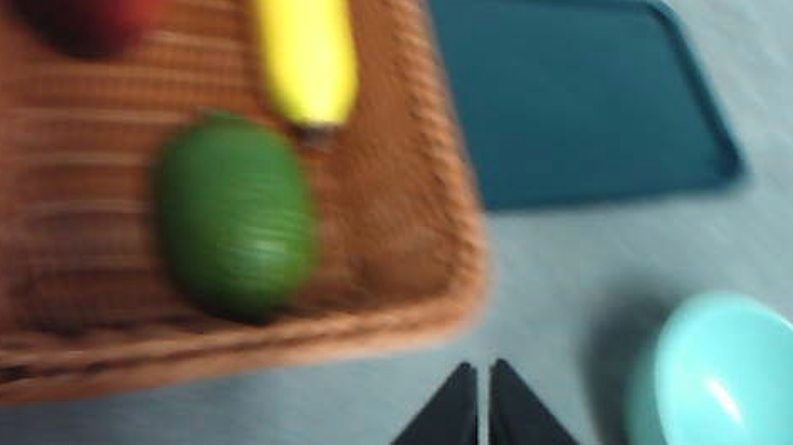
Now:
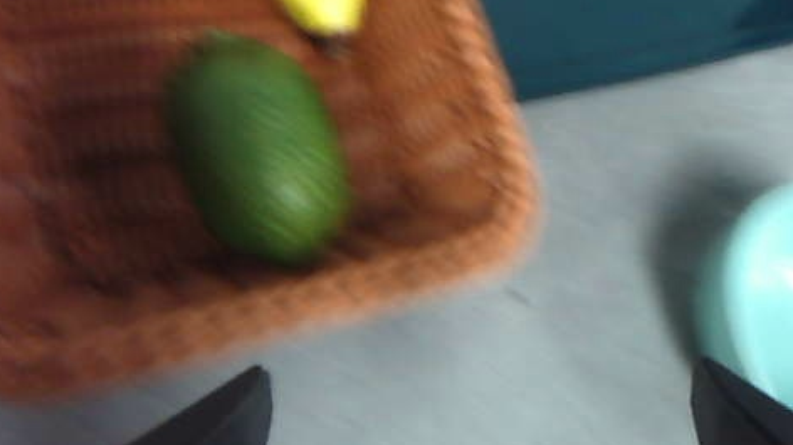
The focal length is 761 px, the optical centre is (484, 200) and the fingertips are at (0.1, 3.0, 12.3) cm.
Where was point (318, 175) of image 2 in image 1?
[289, 235]
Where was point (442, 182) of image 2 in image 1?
[401, 264]
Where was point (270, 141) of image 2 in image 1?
[251, 199]
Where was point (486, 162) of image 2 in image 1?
[444, 243]
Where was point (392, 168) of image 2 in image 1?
[353, 254]
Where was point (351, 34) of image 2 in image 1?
[335, 127]
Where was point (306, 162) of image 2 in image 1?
[281, 221]
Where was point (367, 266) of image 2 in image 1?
[323, 322]
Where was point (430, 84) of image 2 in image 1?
[400, 177]
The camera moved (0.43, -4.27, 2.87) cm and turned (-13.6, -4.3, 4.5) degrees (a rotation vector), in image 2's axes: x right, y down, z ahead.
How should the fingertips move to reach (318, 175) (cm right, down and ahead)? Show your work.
Match in image 1: (289, 235)
Lens distortion: small
Corrected for the turn = (289, 235) rotated by (13.6, 4.3, -4.5) degrees = (343, 67)
Shift in y = 67 - 175 = -108 px
Pixels from centre = 67 - 200 = -133 px
Depth = (focal length * move down - pixels from centre * move ahead) / shift = (761 * (-4.27) - (-133) * 2.87) / (-108) = (-3249.47 - (-381.71)) / (-108) = -2867.76 / (-108) = 26.6 cm
Right of the camera = (x - centre x) * depth / focal length = (318 - 484) * 26.6 / 761 = -5.8 cm
Down from the camera = (y - centre y) * depth / focal length = (175 - 200) * 26.6 / 761 = -0.9 cm
From the fingertips = (right, down, depth) - fingertips = (-5.8, -0.9, 26.6) - (0.1, 3.0, 12.3) = (-5.9, -3.9, 14.3) cm
Would the fingertips close on that exact spot? no
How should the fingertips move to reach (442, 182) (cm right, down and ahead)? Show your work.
Match in image 1: (401, 264)
Lens distortion: small
Corrected for the turn = (401, 264) rotated by (13.6, 4.3, -4.5) degrees = (456, 87)
Shift in y = 87 - 182 = -95 px
Pixels from centre = 87 - 200 = -113 px
Depth = (focal length * move down - pixels from centre * move ahead) / shift = (761 * (-4.27) - (-113) * 2.87) / (-95) = (-3249.47 - (-324.31)) / (-95) = -2925.16 / (-95) = 30.8 cm
Right of the camera = (x - centre x) * depth / focal length = (442 - 484) * 30.8 / 761 = -1.7 cm
Down from the camera = (y - centre y) * depth / focal length = (182 - 200) * 30.8 / 761 = -0.7 cm
From the fingertips = (right, down, depth) - fingertips = (-1.7, -0.7, 30.8) - (0.1, 3.0, 12.3) = (-1.8, -3.7, 18.5) cm
Would the fingertips close on that exact spot? no
